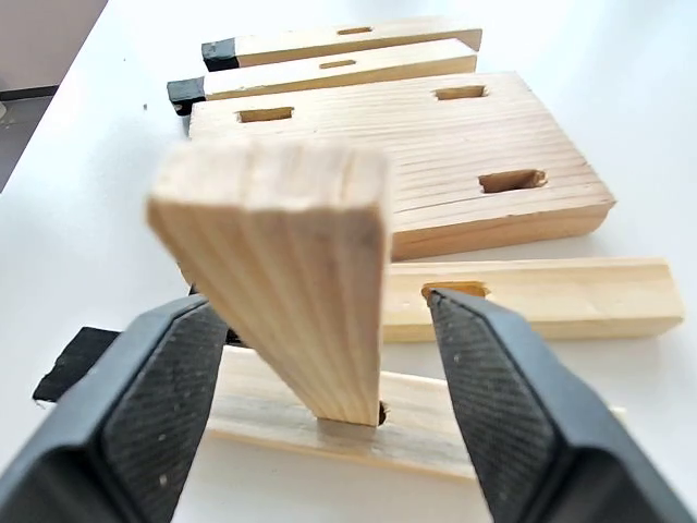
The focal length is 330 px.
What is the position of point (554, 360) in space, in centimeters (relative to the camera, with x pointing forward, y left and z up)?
(6.1, -3.9, -1.5)

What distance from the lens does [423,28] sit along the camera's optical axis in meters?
0.272

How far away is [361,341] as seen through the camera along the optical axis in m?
0.065

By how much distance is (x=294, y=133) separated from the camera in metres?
0.209

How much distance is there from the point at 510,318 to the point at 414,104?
0.198m

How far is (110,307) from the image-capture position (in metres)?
0.178

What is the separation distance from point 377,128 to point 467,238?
0.092 meters

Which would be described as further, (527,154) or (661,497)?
(527,154)

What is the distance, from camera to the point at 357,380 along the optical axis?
85 mm

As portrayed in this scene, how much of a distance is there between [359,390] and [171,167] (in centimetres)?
7.2

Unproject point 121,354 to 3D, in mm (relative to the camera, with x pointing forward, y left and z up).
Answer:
(62, 41, -14)

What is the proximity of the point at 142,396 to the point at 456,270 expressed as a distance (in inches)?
5.49

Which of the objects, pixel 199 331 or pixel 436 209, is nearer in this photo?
pixel 199 331

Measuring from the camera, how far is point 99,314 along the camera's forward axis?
176 millimetres

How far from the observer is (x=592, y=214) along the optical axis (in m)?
0.178

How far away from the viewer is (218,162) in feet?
0.146

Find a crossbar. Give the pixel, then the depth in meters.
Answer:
(289, 263), 0.048 meters

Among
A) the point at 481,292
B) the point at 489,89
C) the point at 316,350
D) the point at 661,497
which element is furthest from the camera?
the point at 489,89
